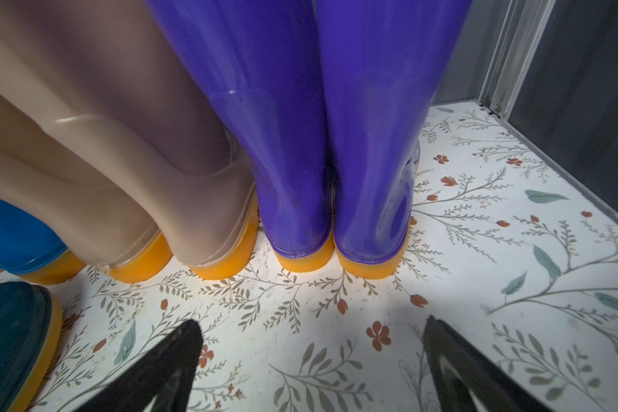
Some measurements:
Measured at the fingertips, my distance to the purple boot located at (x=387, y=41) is 10.4 cm.
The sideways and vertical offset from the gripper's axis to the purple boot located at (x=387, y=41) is 2.3 cm to the right and 9.7 cm up.
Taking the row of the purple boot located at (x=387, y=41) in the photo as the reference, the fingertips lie below it.
